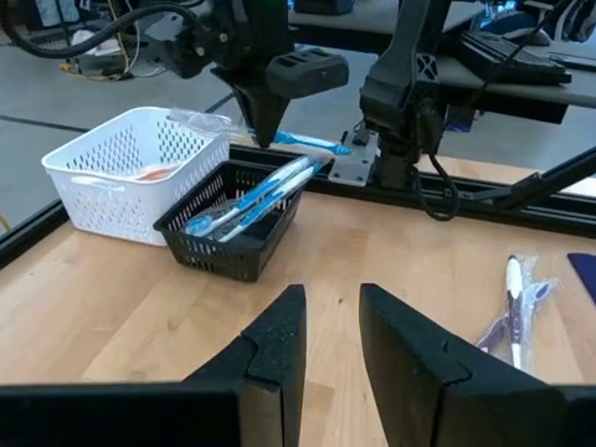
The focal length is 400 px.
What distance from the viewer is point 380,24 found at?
2.819 ft

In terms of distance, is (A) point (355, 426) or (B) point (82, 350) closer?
(A) point (355, 426)

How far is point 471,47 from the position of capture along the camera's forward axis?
2.603 ft

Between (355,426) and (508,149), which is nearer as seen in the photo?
(355,426)

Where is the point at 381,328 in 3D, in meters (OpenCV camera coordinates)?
(0.018, 0.022, 0.086)

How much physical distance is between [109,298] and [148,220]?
85mm

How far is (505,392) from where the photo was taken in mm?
45

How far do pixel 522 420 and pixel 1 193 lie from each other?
264.8 centimetres

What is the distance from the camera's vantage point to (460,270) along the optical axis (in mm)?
416

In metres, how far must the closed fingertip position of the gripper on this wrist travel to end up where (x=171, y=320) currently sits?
0.275

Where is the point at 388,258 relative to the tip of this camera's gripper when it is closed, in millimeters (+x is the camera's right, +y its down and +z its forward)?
(87, 18, 319)

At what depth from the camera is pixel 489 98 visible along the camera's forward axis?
0.773m

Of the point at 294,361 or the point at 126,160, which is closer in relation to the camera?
the point at 294,361

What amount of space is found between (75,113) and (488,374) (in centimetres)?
365.3

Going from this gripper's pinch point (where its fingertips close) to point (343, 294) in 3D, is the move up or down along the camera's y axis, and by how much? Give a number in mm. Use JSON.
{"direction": "down", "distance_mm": 48}

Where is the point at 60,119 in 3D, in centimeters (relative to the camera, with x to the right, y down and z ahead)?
(-180.7, -78.7, 301.3)

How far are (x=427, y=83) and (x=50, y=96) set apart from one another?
3.900 m

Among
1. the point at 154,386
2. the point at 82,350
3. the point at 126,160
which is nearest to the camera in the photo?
the point at 154,386

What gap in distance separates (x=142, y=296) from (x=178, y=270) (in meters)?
0.045

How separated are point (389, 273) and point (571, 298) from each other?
174mm

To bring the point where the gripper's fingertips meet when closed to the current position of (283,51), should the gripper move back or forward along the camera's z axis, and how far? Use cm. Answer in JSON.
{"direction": "forward", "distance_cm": 21.5}

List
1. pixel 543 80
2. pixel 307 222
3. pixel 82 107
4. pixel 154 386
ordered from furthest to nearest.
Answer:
pixel 82 107, pixel 543 80, pixel 307 222, pixel 154 386

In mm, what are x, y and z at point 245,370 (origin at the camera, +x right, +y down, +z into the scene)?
(-8, 23, 62)

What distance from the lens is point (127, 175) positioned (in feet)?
1.754

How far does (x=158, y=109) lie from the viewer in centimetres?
54.5

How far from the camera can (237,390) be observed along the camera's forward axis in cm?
3.6

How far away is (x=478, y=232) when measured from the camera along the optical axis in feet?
1.550
